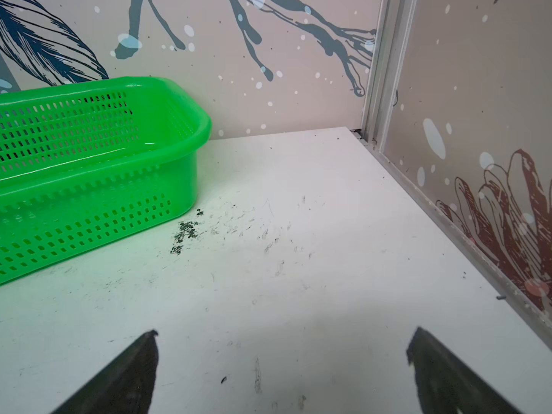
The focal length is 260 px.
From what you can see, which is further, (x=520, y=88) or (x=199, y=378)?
(x=520, y=88)

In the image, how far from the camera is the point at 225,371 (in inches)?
7.42

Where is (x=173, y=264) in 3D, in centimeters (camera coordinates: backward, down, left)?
(-26.0, 5.2, 10.1)

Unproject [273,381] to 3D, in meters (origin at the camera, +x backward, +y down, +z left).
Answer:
(-0.182, 0.113, 0.001)

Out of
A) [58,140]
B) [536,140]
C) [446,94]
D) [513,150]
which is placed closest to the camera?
[536,140]

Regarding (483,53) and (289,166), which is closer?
(483,53)

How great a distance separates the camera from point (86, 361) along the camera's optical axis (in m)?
0.197

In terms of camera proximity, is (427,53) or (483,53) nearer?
(483,53)

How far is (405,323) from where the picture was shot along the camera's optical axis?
0.683 feet

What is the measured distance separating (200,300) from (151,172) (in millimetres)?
119

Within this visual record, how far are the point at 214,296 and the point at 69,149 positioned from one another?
0.333 meters

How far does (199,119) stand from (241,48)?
0.197m

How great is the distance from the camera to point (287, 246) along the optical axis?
10.70 inches

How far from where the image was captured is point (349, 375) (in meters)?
0.183

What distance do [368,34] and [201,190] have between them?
36.3 centimetres

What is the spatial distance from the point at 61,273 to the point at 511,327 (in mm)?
399

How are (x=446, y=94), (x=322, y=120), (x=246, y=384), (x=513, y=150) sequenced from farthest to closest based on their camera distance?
(x=322, y=120) → (x=446, y=94) → (x=513, y=150) → (x=246, y=384)

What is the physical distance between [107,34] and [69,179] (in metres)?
0.282

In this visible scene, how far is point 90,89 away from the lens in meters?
0.365

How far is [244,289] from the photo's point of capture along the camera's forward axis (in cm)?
23.6

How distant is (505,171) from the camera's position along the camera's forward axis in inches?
10.38

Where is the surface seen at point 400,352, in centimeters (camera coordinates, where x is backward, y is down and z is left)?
(-19.2, 10.2, -9.3)

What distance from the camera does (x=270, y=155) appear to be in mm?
414
